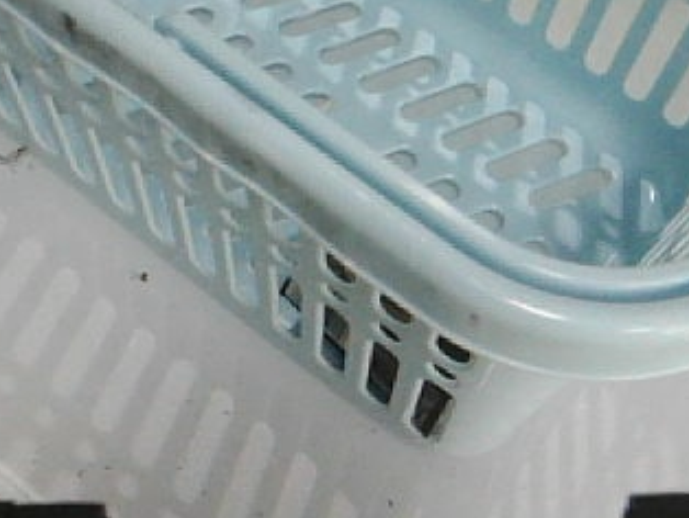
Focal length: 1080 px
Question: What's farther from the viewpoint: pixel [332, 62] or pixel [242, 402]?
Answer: Pixel [332, 62].

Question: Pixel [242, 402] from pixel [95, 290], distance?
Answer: 7.1cm.

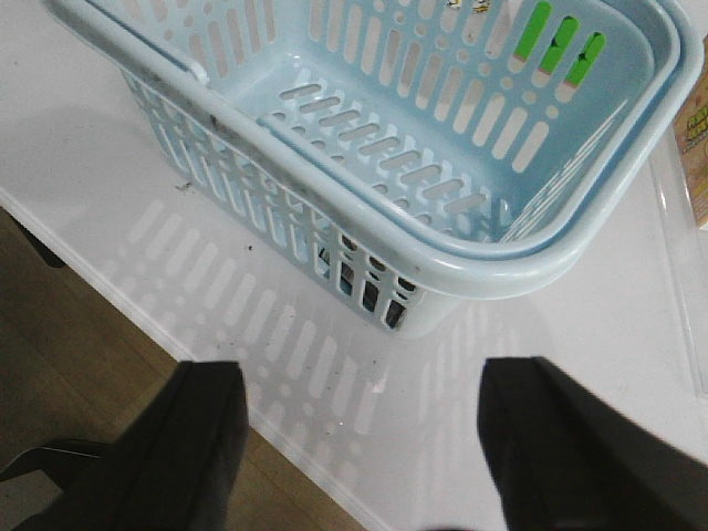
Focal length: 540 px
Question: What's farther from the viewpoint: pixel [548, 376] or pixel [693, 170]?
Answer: Pixel [693, 170].

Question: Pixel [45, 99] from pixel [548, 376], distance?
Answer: 48.2cm.

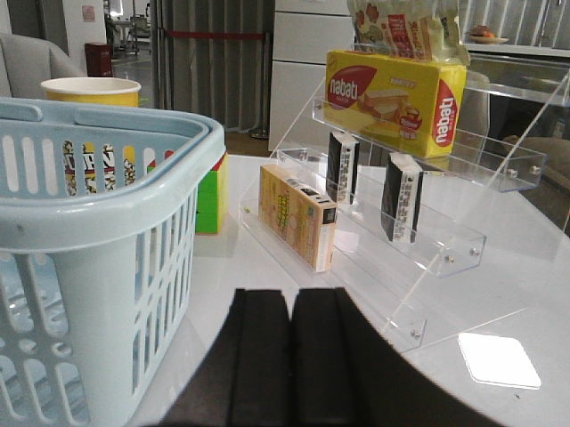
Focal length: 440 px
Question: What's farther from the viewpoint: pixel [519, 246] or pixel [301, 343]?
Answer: Pixel [519, 246].

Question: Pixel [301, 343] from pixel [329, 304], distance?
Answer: 1.7cm.

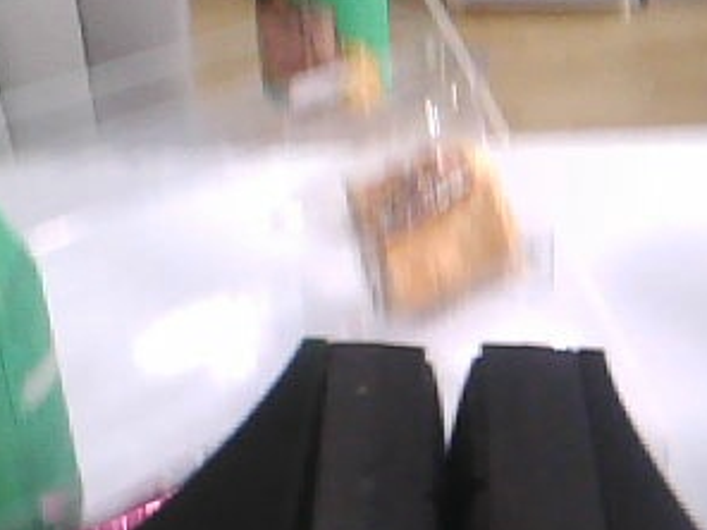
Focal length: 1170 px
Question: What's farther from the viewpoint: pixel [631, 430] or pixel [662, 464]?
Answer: Pixel [662, 464].

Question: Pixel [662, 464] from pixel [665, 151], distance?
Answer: 37.7cm.

